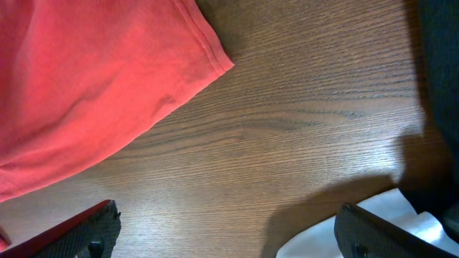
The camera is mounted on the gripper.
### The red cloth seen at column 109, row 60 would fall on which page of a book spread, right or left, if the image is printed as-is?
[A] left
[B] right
[A]

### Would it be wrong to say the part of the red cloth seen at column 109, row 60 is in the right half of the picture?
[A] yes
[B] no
[A]

